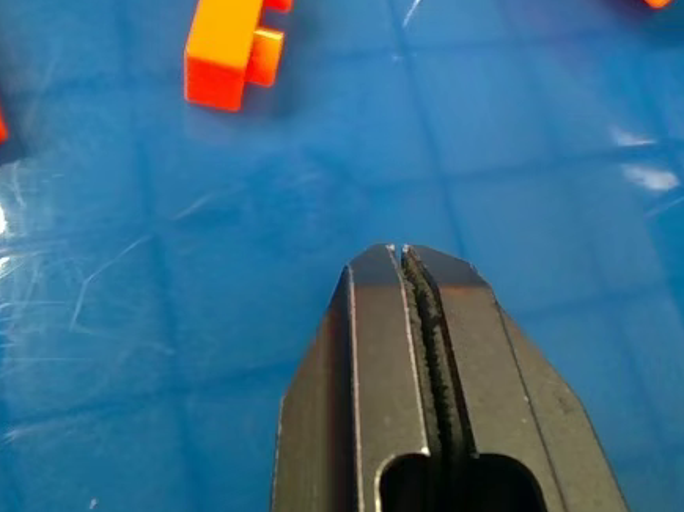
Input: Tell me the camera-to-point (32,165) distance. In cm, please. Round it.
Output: 11
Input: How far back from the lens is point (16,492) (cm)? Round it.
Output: 10
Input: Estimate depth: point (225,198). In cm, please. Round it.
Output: 12
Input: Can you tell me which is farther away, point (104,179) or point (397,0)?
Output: point (397,0)
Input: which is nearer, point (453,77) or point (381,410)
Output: point (381,410)
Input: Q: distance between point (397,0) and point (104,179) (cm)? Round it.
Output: 7
